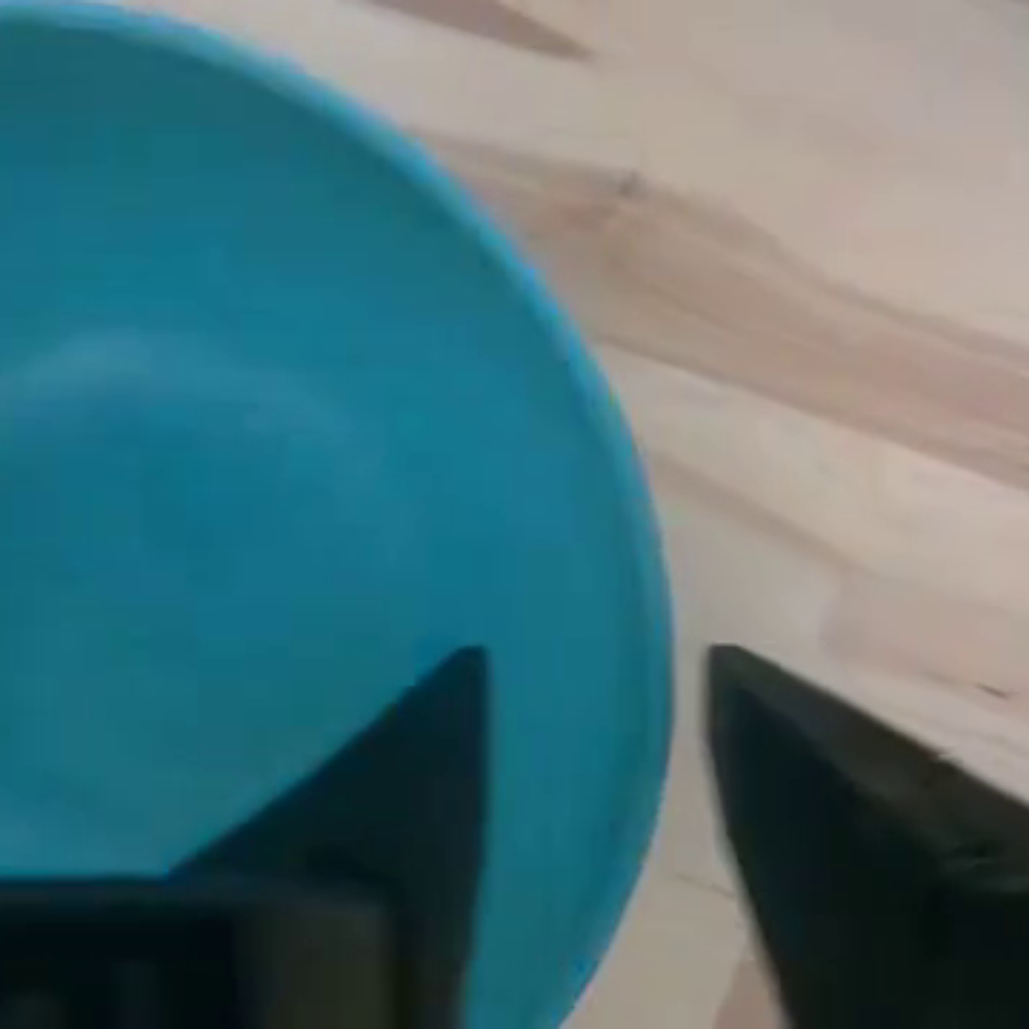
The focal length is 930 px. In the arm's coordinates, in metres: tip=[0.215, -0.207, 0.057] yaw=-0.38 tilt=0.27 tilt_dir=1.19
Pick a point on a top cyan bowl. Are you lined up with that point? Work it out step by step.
Top cyan bowl: pixel (110, 438)
Going straight down, the gripper lands at: (593, 658)
Gap right in the image: about -0.078 m
Gap up in the image: about 0.027 m
Image right, in the arm's axes = (cos(yaw), sin(yaw)) = (cos(-0.38), sin(-0.38)) = (0.929, -0.371)
Image up, in the arm's axes = (-sin(yaw), cos(yaw)) = (0.371, 0.929)
Move = gap right * image right + gap up * image up = -0.078 * (0.929, -0.371) + 0.027 * (0.371, 0.929) = (-0.062, 0.054) m
Goal = tip + move = (0.215, -0.207) + (-0.062, 0.054) = (0.153, -0.153) m
Distance to move = sqrt((-0.062)^2 + 0.054^2) = 0.082 m
Lined up (within 0.02 m)? 0.082 >= 0.02, so no
